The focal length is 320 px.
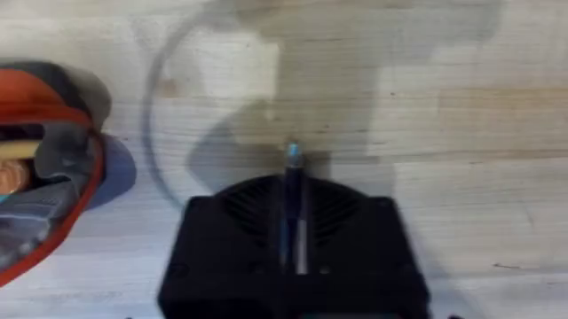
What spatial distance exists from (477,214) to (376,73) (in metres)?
0.119

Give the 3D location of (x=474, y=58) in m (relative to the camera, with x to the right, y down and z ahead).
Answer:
(0.107, -0.055, 0.187)

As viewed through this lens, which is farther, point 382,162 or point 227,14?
point 382,162

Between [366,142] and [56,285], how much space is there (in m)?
0.237

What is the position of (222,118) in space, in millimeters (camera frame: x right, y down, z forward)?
(-39, -22, 195)

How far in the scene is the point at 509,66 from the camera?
0.188m

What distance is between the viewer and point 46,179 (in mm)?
173

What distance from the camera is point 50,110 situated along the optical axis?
0.506 ft

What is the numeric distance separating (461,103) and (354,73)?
68mm

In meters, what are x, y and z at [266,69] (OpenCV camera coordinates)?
(-0.012, -0.049, 0.187)

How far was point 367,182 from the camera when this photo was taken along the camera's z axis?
0.686 feet

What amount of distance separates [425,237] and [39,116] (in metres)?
0.230

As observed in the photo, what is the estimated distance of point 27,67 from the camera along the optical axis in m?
0.177

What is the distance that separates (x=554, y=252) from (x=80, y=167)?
30.8cm

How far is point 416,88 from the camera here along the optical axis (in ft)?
0.629

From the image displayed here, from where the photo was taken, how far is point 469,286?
0.235m

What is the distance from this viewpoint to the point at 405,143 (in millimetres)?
202

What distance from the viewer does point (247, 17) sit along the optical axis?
0.586 feet

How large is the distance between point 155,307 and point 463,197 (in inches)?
8.98

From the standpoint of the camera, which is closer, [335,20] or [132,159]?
[335,20]

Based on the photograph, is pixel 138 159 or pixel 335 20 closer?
pixel 335 20
